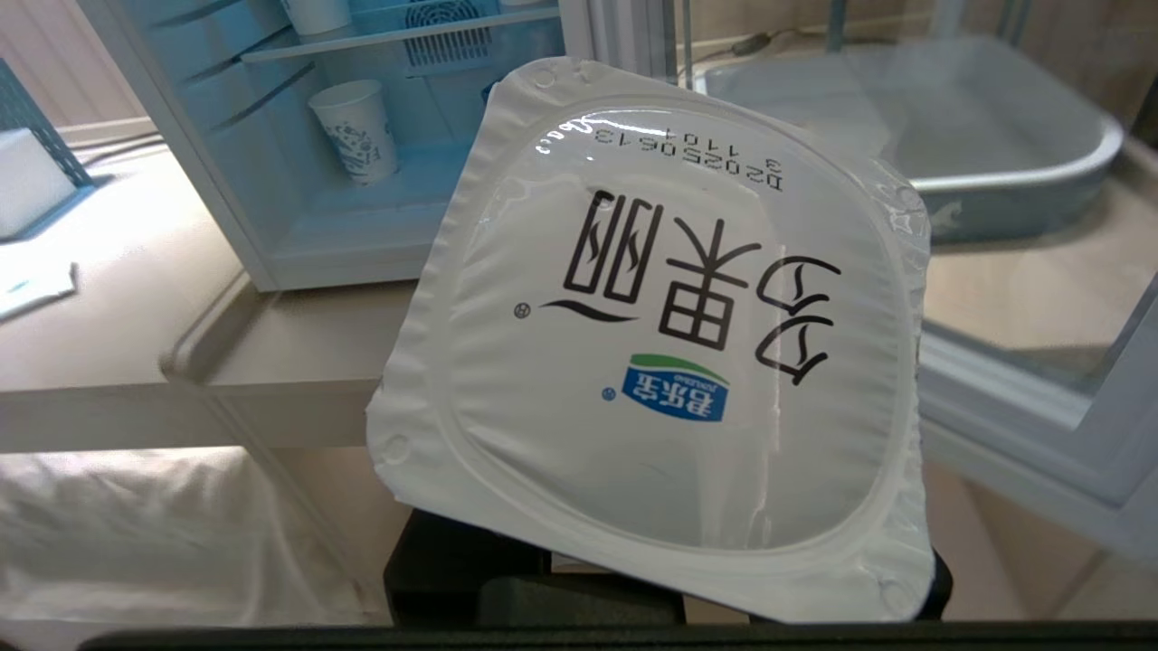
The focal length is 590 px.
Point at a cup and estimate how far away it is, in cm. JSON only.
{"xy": [347, 107], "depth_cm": 57.2}
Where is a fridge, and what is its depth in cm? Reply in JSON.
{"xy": [219, 64], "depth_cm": 49.4}
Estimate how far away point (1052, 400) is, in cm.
28.7
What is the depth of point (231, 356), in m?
0.528
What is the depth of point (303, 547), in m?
0.832
